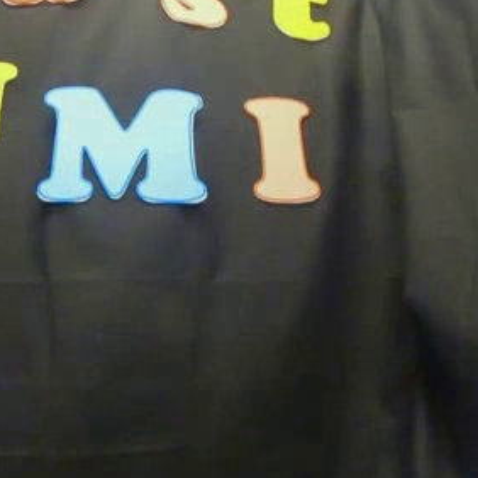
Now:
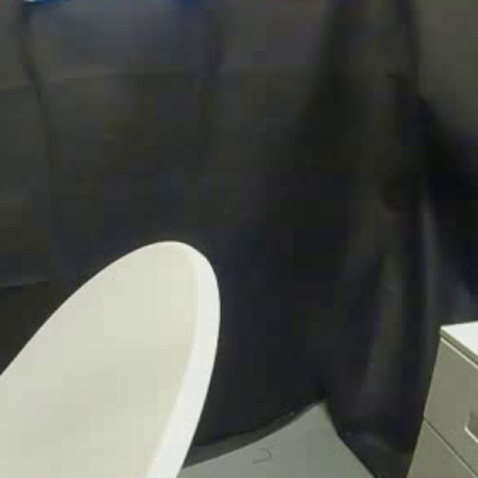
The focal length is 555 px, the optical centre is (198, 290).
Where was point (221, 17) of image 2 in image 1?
[220, 226]
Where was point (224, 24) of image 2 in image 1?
[223, 233]
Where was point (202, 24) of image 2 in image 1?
[201, 233]
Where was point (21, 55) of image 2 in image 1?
[36, 252]
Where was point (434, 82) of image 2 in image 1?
[423, 281]
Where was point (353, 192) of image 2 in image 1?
[348, 394]
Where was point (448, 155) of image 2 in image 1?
[436, 353]
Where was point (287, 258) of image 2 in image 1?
[276, 457]
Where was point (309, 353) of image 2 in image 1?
out of view
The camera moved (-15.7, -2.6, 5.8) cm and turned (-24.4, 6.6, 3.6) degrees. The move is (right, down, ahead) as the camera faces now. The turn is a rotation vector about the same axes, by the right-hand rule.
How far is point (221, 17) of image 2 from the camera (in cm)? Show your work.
Same point in image 1: (220, 226)
Lens distortion: too large to triangulate
Estimated depth ≈ 101.6 cm
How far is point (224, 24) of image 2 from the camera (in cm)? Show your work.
Same point in image 1: (223, 233)
Lens distortion: too large to triangulate
Estimated depth ≈ 102.3 cm
